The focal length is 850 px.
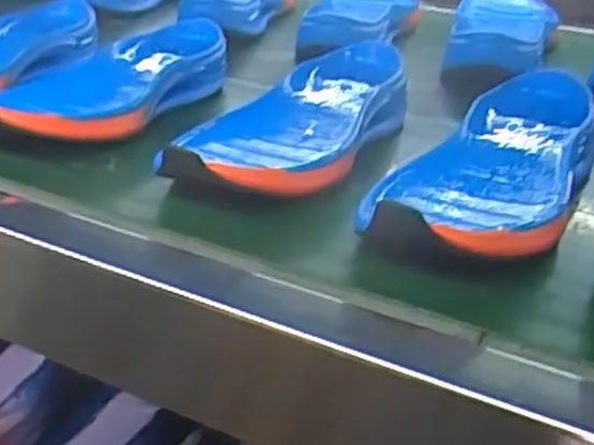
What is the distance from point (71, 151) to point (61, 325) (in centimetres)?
14.3

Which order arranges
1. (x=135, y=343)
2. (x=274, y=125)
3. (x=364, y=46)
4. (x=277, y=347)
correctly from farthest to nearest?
(x=364, y=46) > (x=274, y=125) > (x=135, y=343) > (x=277, y=347)

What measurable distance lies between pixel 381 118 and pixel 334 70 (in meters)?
0.078

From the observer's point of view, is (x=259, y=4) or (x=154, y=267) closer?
(x=154, y=267)

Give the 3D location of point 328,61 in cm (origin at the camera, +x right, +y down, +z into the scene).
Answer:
(2.3, -12.4, 66.3)

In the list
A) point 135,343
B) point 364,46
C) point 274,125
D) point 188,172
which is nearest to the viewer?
point 135,343

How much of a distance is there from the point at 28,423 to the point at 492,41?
1.923 ft

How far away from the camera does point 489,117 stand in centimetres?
60.4

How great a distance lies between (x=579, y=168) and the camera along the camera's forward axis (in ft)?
1.875

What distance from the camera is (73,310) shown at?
461mm

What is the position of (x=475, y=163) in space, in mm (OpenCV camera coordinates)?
(109, -36, 536)

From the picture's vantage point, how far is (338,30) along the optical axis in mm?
764

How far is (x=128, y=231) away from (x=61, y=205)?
0.172 feet

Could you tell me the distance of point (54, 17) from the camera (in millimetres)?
755

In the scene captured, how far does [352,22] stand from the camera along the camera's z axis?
2.531 feet

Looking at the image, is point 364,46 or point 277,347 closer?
point 277,347

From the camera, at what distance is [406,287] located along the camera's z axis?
0.459m

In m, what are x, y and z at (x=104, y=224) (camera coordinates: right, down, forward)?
(-0.111, 0.001, 0.480)

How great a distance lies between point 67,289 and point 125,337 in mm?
43

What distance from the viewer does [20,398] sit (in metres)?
0.849

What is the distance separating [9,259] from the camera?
18.55 inches

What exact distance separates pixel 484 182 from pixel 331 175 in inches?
3.64

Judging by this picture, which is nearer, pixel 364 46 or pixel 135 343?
pixel 135 343
